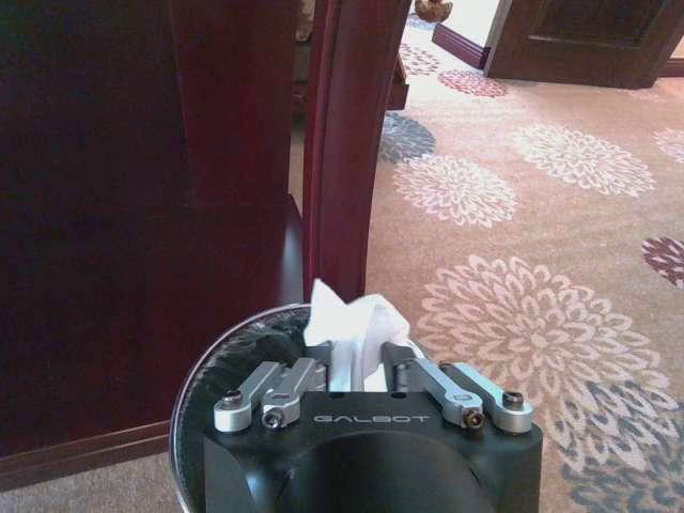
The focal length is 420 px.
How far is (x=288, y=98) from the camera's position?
0.705m

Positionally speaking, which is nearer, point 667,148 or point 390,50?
point 390,50

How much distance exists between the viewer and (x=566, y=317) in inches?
30.88

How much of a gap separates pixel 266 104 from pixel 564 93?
1588 mm

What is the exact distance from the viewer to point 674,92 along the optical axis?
6.500 feet

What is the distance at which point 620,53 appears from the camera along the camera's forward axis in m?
1.795

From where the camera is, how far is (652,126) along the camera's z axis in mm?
1609

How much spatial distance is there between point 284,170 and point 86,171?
335 millimetres

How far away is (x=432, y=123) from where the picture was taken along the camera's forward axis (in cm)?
138.2

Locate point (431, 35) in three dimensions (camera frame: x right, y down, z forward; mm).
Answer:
(517, -1217, 2262)

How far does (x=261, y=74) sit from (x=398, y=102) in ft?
1.995

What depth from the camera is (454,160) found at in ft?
3.952

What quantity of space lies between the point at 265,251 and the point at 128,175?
0.267 meters

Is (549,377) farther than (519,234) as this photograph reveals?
No

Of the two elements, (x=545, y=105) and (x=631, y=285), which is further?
(x=545, y=105)

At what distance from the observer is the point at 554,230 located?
1002mm

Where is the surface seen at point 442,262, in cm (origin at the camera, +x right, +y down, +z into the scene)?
(22.1, 0.7, 86.7)

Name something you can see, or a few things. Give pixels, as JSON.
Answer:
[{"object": "crumpled white paper wad", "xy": [353, 312]}]
